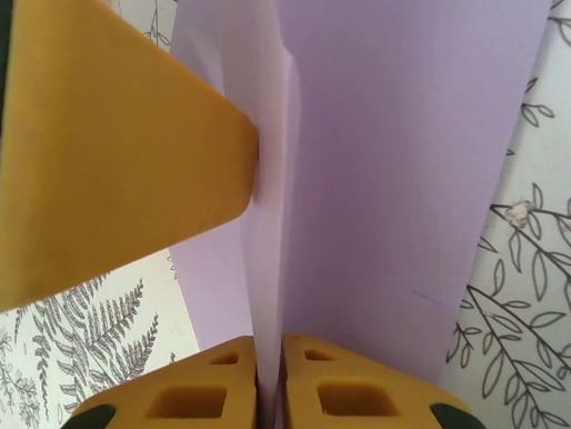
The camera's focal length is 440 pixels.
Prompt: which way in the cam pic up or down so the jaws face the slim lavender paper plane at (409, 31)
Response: Up

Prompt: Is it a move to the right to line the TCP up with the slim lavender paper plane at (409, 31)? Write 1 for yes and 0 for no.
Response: 1

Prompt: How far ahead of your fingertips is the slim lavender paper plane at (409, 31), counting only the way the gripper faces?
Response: About 1.9 centimetres

